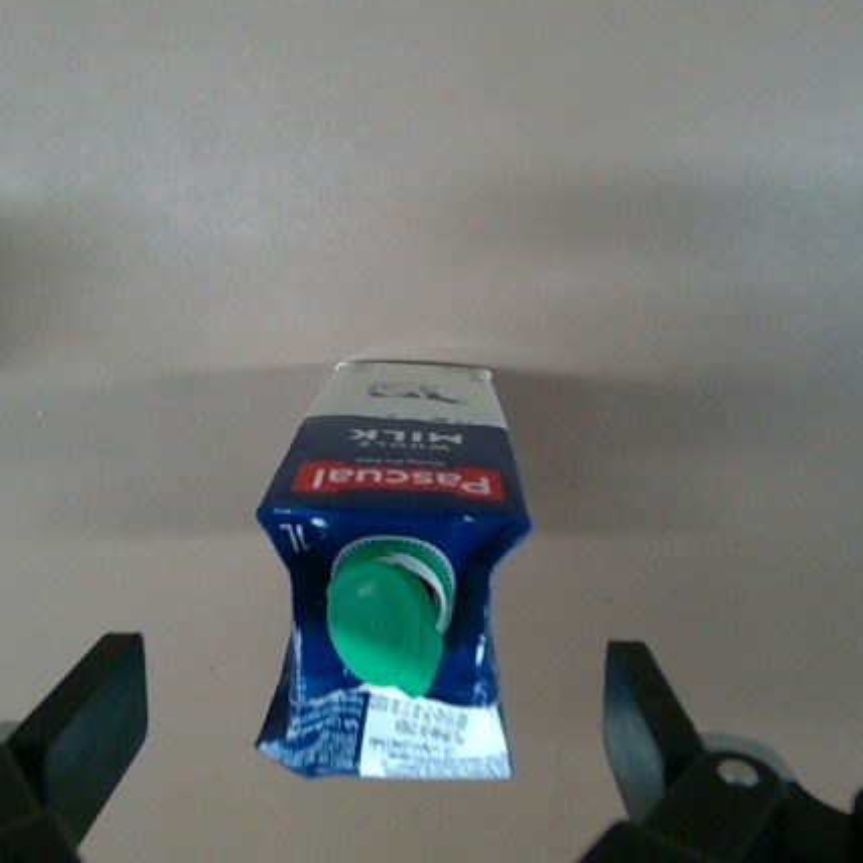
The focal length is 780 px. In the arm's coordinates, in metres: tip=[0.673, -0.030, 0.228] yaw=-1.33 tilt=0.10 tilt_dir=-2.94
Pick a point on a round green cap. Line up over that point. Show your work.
Round green cap: at (382, 611)
Spot straight below the gripper: (382, 637)
Offset right in the picture ≈ 0.000 m
Offset up in the picture ≈ 0.006 m
Picture right, in the arm's axes = (cos(yaw), sin(yaw)) = (cos(-1.33), sin(-1.33)) = (0.238, -0.971)
Picture up, in the arm's axes = (-sin(yaw), cos(yaw)) = (0.971, 0.238)
Move = offset right × picture right + offset up × picture up = 0.000 × (0.238, -0.971) + 0.006 × (0.971, 0.238) = (0.006, 0.001) m
Target = tip + move = (0.673, -0.030) + (0.006, 0.001) = (0.679, -0.029) m
Length of the move = √(0.006² + 0.001²) = 0.006 m
Lined up before moving (within 0.02 m)? 0.006 < 0.02, so yes
